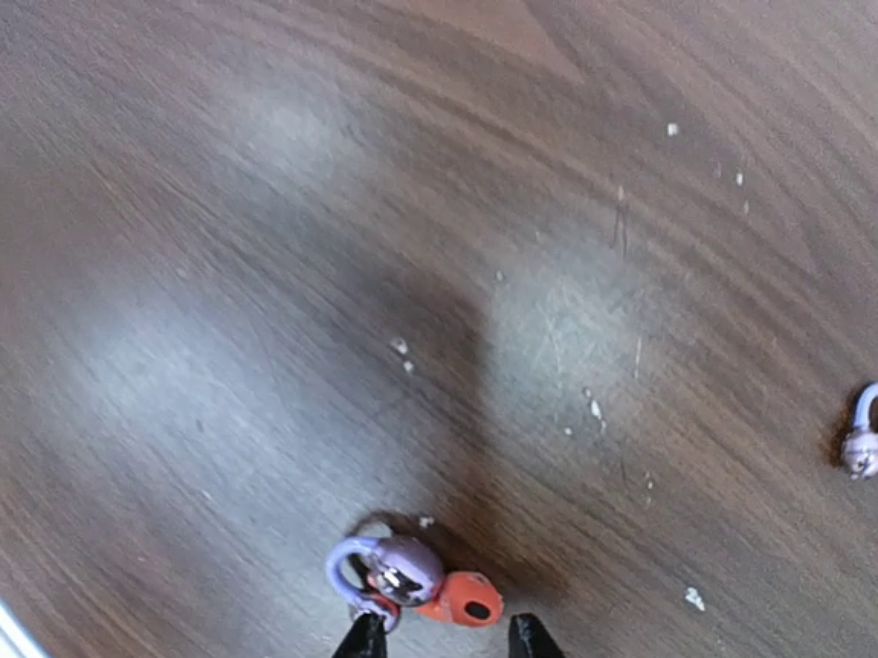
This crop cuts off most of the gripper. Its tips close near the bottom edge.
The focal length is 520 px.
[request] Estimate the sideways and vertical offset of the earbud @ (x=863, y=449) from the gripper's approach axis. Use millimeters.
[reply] Right: 110 mm, up: 25 mm.
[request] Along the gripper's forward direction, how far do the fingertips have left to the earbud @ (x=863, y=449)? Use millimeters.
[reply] About 23 mm.
